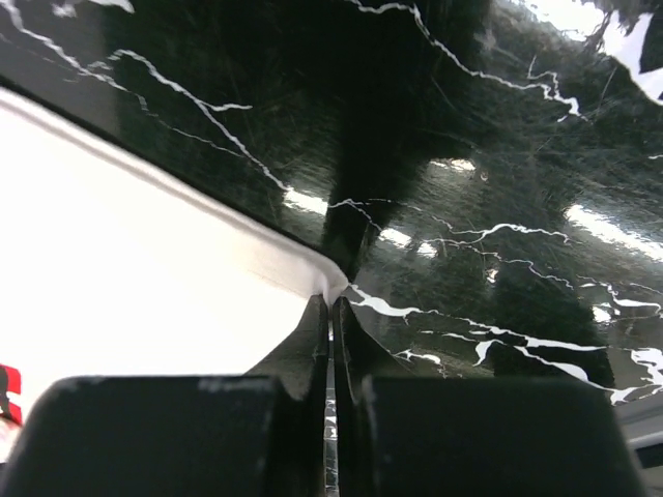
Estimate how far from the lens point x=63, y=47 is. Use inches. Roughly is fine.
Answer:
around 4 in
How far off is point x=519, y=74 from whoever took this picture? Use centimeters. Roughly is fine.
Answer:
around 9 cm
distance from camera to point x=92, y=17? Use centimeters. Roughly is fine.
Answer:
around 9 cm
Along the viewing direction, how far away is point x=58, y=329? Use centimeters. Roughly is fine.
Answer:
around 21 cm
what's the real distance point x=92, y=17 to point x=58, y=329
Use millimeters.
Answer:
around 174 mm
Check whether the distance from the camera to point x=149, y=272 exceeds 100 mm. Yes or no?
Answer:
yes
